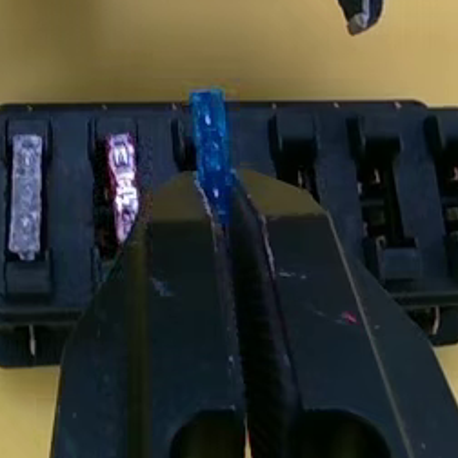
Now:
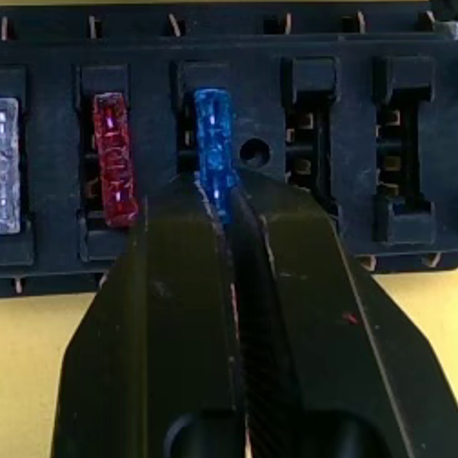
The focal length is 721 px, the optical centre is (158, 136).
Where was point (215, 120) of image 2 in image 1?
moved
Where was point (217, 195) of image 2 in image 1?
on the gripper
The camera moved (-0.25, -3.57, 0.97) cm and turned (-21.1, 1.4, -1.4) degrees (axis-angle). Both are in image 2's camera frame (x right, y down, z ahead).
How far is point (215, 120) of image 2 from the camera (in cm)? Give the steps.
In image 1: it moved, so can't triangulate
Depth ≈ 10.8 cm
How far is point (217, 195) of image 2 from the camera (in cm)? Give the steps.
In image 1: it moves with the camera, so can't triangulate
Depth ≈ 10.4 cm
